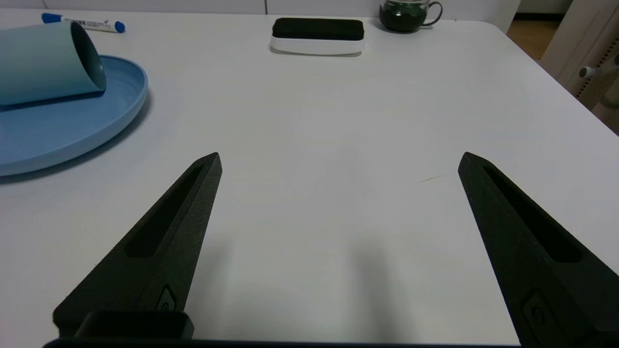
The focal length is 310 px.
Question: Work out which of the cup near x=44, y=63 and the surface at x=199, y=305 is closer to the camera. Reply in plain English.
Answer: The surface at x=199, y=305 is closest.

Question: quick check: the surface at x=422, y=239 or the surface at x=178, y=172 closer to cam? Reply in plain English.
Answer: The surface at x=422, y=239 is closer.

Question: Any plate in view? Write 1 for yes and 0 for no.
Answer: 1

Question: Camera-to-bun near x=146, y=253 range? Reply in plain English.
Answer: There isn't a bun in this view.

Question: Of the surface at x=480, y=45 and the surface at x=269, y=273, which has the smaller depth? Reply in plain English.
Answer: It's the surface at x=269, y=273.

